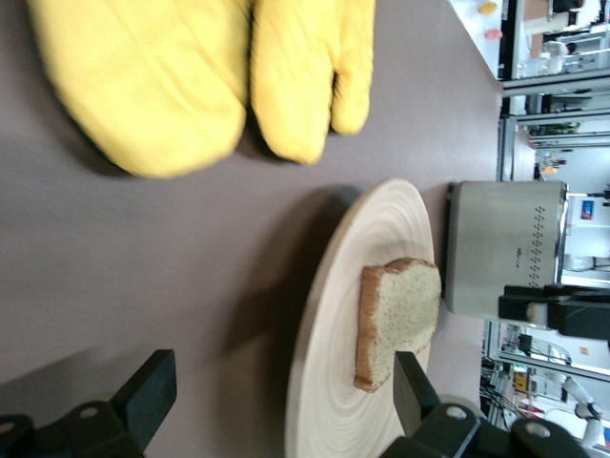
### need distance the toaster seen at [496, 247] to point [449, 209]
About 10.6 cm

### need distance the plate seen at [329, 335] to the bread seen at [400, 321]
About 10.2 cm

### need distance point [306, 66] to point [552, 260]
About 55.1 cm

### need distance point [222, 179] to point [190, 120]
About 4.8 cm

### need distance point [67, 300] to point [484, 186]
About 62.0 cm

